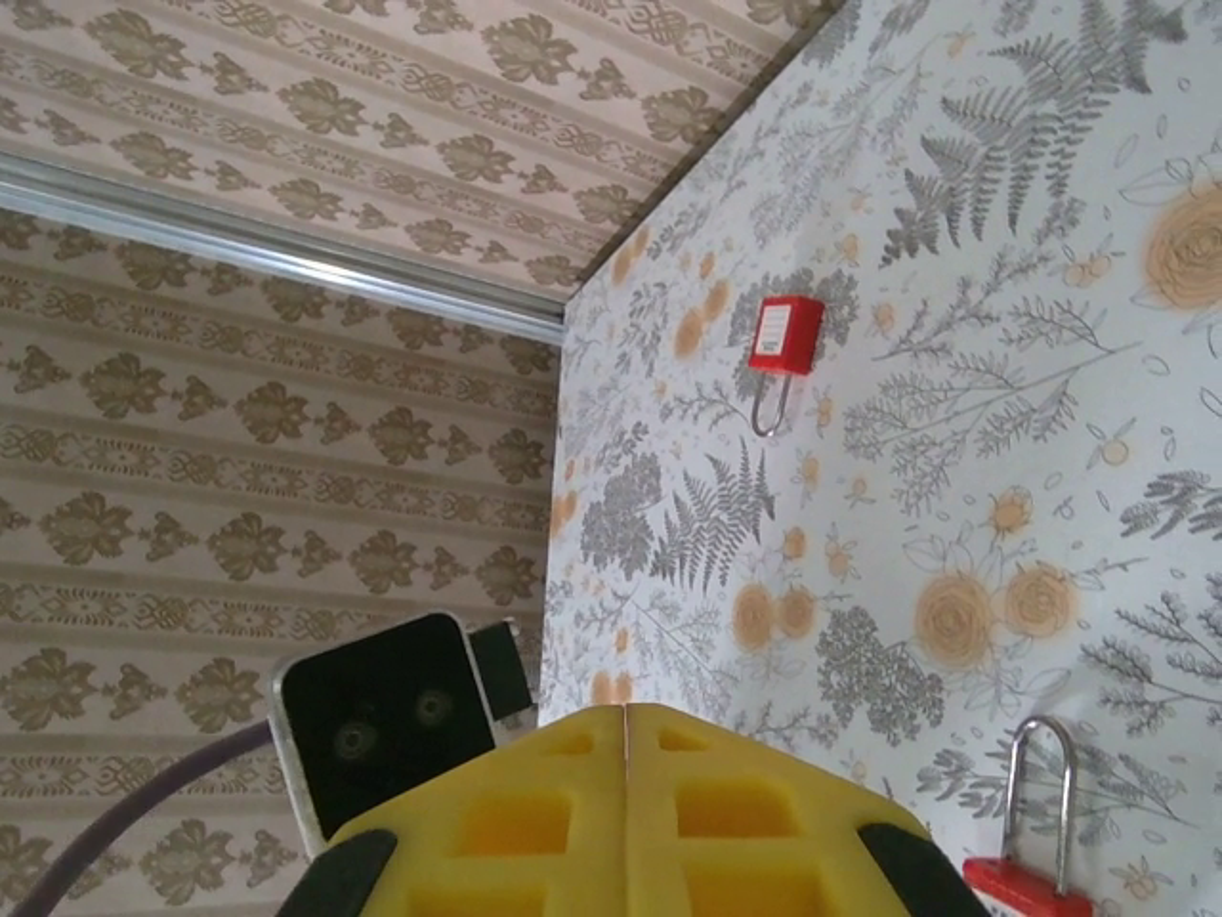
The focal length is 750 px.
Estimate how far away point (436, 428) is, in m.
0.858
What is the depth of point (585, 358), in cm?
79.2
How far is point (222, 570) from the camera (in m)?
0.724
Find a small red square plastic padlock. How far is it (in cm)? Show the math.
Position in the image: (787, 329)
Opposite edges: (749, 358), (809, 373)
Apparent span = √((809 − 749)² + (373 − 358)²) = 62 px
Real span ≈ 3.9 cm
Depth = focal length × real span / apparent span = 750 × 3.9 / 62 = 47.2 cm
